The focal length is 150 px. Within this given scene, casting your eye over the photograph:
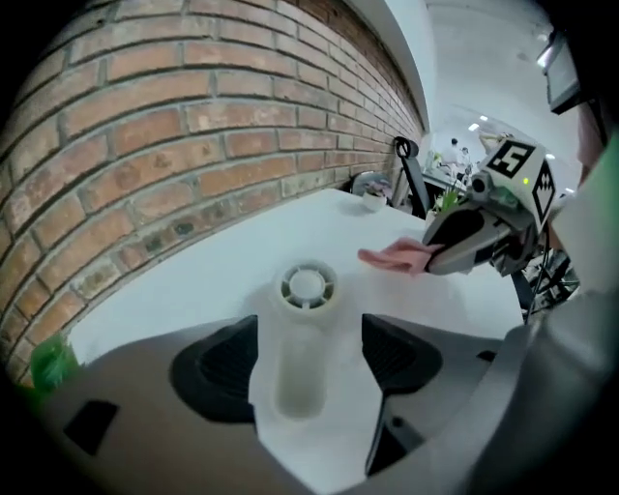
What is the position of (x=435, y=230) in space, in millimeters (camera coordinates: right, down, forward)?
(157, -19, 148)

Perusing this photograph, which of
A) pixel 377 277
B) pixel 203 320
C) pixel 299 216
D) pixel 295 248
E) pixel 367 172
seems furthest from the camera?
pixel 367 172

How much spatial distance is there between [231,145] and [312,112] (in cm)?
23.7

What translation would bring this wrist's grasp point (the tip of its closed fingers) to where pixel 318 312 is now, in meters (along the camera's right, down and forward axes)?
(0.002, 0.022, 0.044)

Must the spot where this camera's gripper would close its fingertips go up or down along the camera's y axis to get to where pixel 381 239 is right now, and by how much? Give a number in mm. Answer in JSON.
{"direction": "up", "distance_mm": 65}

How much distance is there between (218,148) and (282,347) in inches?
12.18

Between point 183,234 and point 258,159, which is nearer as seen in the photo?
point 183,234

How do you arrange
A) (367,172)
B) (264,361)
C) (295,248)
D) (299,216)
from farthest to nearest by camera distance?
1. (367,172)
2. (299,216)
3. (295,248)
4. (264,361)

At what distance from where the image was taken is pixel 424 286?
17.6cm

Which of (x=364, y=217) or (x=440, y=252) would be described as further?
(x=364, y=217)

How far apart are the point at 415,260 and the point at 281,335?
16.1 centimetres

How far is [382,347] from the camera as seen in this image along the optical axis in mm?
62

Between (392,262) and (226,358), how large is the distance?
0.163 m

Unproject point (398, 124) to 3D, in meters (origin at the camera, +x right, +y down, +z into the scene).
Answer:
(0.654, -0.895, 0.783)

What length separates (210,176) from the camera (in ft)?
0.702

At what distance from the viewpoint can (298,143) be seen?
319 millimetres

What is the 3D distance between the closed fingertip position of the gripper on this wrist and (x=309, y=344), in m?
0.048

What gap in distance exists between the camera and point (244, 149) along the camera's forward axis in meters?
0.236

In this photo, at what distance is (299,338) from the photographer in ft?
0.430

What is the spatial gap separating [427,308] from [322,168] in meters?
0.444

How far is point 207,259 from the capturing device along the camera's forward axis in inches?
8.31

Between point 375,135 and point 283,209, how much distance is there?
660mm

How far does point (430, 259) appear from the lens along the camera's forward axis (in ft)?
0.430

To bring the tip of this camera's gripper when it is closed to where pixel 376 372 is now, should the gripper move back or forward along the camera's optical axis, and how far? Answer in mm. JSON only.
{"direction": "back", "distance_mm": 48}

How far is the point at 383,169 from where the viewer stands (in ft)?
2.869

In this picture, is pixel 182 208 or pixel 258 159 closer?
pixel 182 208

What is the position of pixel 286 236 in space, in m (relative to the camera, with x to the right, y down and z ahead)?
(-0.043, -0.017, 0.265)
